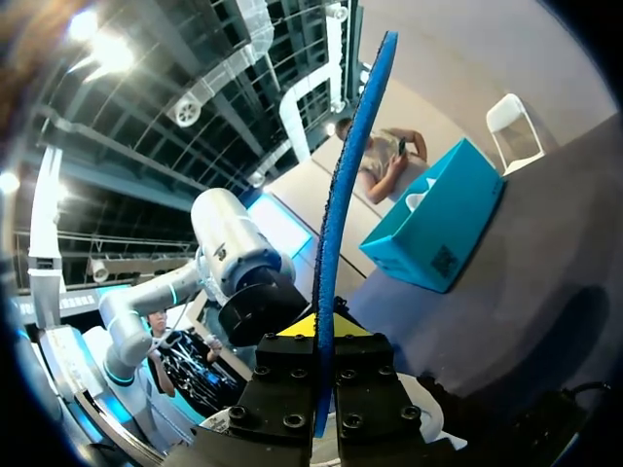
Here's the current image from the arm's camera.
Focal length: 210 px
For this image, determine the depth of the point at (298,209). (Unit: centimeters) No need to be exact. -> 201 centimeters
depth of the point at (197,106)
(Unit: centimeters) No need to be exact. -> 215 centimeters
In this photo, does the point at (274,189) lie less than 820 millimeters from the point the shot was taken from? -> Nope
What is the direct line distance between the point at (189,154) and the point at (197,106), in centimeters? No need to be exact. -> 171 centimeters
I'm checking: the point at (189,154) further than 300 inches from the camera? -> Nope
